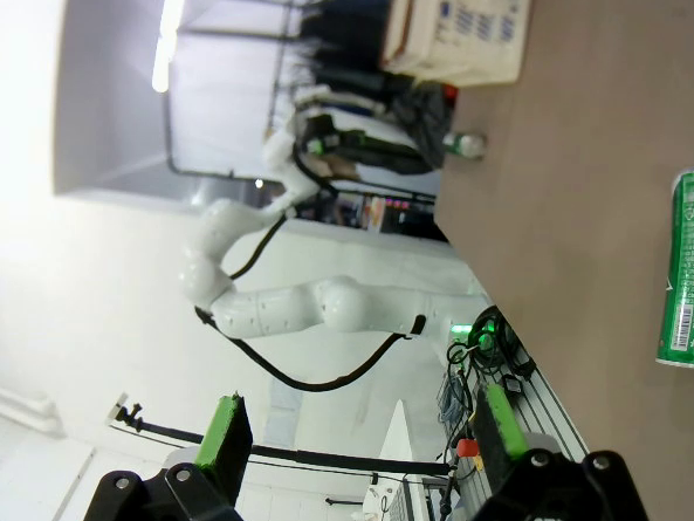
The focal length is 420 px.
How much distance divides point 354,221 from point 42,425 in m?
2.198

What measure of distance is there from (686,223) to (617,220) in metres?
0.155

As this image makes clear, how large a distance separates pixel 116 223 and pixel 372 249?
1.079 meters

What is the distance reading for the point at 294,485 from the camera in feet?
6.860

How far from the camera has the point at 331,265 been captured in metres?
1.662

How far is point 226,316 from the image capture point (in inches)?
35.01

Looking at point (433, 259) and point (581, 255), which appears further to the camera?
point (433, 259)

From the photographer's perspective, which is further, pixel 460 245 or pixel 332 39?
pixel 332 39

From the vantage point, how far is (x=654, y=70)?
31.1cm

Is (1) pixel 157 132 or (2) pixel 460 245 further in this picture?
(1) pixel 157 132

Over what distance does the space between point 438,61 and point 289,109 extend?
1.084 m

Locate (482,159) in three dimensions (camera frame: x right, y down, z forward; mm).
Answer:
(256, -190, 776)

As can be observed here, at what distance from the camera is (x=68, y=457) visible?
6.621 ft

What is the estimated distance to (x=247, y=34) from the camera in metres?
1.868

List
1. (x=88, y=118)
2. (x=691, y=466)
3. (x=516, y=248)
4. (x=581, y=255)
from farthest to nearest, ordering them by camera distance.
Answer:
(x=88, y=118), (x=516, y=248), (x=581, y=255), (x=691, y=466)

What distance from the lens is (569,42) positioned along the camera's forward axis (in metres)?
0.478

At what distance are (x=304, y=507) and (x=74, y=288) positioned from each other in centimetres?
161.3

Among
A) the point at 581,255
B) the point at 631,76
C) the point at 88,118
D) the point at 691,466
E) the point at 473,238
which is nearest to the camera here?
the point at 691,466

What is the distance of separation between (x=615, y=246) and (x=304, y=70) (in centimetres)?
148.0

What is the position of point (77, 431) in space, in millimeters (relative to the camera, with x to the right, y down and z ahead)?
(-1530, 966, 1993)

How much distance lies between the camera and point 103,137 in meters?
1.926

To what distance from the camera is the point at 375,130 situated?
160.1 cm

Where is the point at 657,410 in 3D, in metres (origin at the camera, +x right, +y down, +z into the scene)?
(0.249, 0.119, 0.269)
